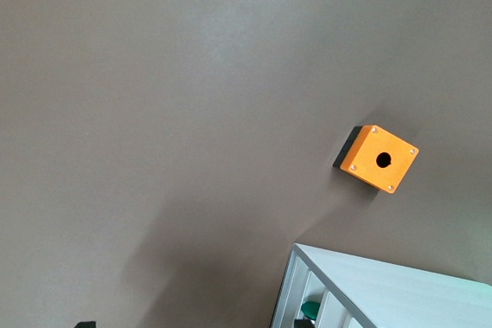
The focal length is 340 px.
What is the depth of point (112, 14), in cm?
47.5
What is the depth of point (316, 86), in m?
0.503
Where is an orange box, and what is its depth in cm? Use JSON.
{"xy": [373, 155], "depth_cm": 46.7}
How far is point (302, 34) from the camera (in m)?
0.487
